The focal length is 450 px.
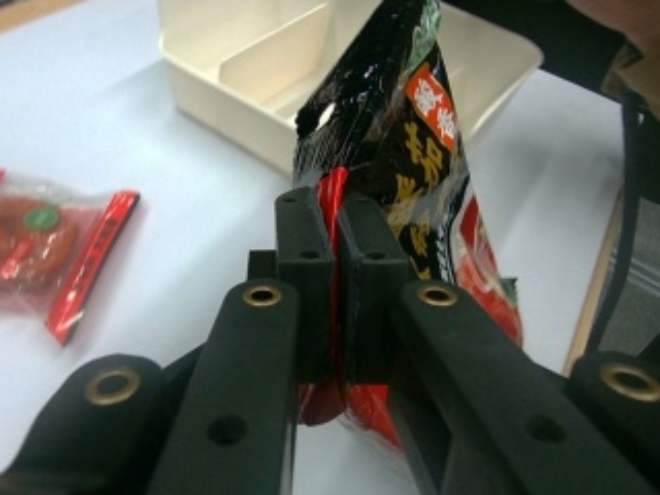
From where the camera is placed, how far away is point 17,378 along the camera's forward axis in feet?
0.670

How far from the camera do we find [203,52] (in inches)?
13.67

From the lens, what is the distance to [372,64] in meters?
0.118

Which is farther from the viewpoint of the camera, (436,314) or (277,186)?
(277,186)

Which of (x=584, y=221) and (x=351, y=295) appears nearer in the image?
(x=351, y=295)

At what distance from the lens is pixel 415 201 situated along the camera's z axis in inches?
5.53

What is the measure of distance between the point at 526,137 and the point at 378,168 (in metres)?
0.331

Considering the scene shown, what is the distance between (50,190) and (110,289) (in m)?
0.088

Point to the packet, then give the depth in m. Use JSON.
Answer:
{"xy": [407, 133], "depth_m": 0.129}

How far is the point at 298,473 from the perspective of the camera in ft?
0.668

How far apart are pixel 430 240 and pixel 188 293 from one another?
15.1 cm

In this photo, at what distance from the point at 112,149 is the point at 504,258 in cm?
28.2

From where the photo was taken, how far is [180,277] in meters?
0.255

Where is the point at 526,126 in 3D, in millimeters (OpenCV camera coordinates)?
(175, -108, 415)

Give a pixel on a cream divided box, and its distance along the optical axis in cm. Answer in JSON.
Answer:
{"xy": [238, 62], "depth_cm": 30.2}

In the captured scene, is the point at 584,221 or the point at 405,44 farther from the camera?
the point at 584,221

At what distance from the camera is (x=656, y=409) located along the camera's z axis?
5.7 cm

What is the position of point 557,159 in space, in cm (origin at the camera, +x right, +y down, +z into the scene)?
(19.0, -7.4, 39.1)

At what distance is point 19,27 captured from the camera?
381 millimetres
